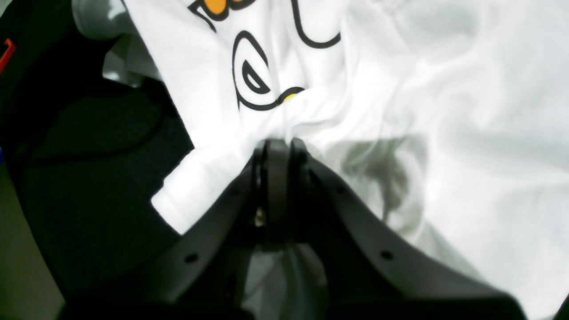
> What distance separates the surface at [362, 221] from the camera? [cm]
The depth is 6.8 centimetres.
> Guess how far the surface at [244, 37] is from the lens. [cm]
The camera is 12.5 centimetres from the surface at [244, 37].
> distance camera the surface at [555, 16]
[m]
It's roughly 0.107 metres from the lens.
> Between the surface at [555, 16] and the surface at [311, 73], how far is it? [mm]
Roughly 113 millimetres.
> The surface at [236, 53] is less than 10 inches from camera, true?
yep
